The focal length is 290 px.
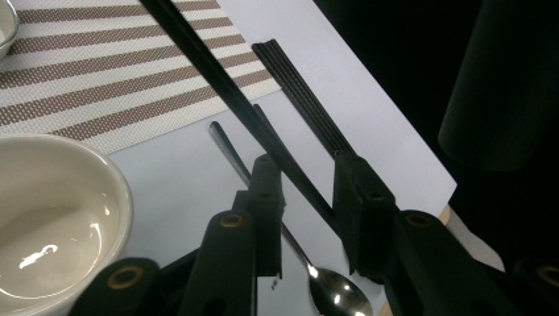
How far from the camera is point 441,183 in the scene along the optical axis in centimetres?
34.9

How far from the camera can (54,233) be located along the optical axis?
0.468ft

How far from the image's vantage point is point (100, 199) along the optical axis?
132mm

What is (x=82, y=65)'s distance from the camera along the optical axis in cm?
19.3

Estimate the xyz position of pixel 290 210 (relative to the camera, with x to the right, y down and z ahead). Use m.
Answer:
(0.008, 0.041, 0.227)

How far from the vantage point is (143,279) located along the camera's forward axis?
0.179 feet

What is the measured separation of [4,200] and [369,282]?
0.768ft

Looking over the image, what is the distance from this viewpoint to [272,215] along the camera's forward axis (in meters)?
0.077

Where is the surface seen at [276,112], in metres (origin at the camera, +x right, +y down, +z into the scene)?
(-0.004, -0.042, 0.264)

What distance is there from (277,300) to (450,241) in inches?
6.06

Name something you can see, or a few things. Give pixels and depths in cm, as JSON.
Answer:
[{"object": "steel spoon", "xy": [334, 292], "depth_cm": 20.0}]

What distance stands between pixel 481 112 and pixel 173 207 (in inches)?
6.66

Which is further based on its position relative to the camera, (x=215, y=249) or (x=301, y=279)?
(x=301, y=279)

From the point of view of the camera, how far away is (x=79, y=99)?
18.3 centimetres

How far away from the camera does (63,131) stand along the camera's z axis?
17.0cm

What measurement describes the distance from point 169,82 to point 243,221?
0.185 metres

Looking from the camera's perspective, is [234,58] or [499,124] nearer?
[499,124]
